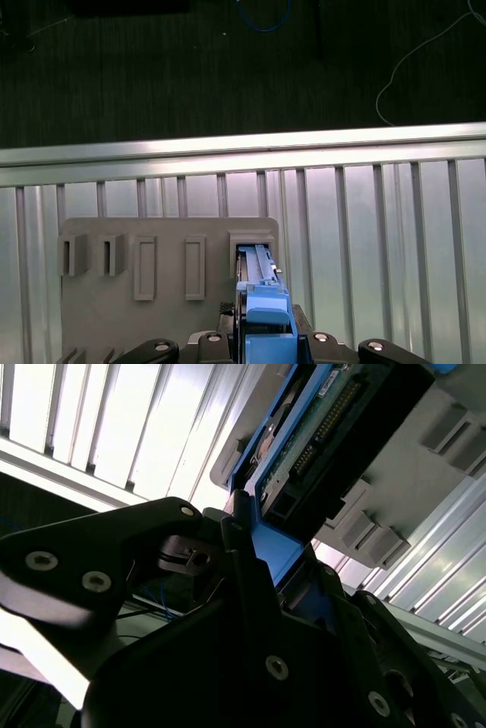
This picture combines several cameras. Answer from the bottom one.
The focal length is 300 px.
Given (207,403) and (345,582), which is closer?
(207,403)

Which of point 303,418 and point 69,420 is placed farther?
point 69,420

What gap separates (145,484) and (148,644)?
0.257 meters

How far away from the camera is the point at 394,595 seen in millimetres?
355

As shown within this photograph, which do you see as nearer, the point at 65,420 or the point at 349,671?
the point at 349,671

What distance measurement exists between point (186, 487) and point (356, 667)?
0.253 metres

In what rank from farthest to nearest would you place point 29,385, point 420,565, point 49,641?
1. point 420,565
2. point 29,385
3. point 49,641

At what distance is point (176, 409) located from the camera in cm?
26.1

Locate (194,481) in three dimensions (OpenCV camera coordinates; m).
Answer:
(-0.047, -0.062, 0.294)

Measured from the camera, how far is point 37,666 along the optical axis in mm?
69

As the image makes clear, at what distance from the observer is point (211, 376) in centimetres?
24.8

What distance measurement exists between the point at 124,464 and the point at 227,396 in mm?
117

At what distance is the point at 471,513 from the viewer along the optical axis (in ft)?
0.984

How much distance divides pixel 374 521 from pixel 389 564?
49 millimetres

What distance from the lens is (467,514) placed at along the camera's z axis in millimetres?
301

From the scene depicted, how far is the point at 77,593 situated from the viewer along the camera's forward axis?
0.064 m

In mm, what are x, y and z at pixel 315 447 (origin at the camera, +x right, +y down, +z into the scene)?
(28, -37, 115)

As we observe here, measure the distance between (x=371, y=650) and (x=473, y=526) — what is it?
305 mm

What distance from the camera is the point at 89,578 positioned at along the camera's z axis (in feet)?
0.226

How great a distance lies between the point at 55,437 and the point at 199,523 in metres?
0.245

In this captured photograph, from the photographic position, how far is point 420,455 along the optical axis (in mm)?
267

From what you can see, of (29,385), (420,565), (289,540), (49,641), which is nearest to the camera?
(49,641)

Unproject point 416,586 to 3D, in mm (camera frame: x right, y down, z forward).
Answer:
(203, 49, 348)
